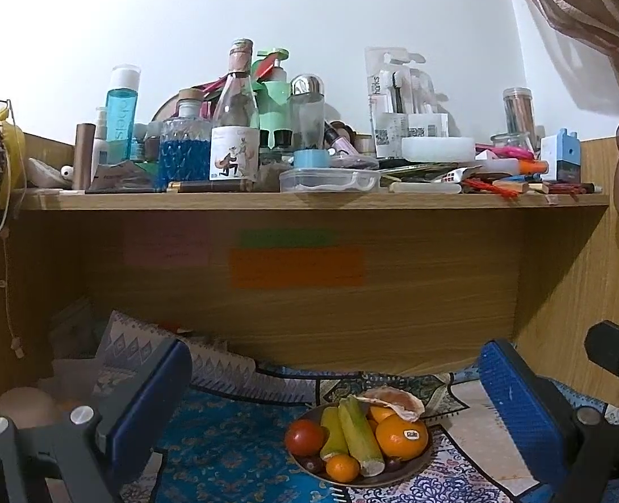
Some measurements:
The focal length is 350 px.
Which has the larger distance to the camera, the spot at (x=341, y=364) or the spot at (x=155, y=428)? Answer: spot at (x=341, y=364)
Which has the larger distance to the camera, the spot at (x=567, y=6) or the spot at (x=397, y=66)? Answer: spot at (x=397, y=66)
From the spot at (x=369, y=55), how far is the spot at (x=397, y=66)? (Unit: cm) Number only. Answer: 4.6
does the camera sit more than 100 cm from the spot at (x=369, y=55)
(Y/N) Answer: N
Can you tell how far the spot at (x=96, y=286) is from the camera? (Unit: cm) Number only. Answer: 50.6
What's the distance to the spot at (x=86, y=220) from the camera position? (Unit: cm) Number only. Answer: 48.6
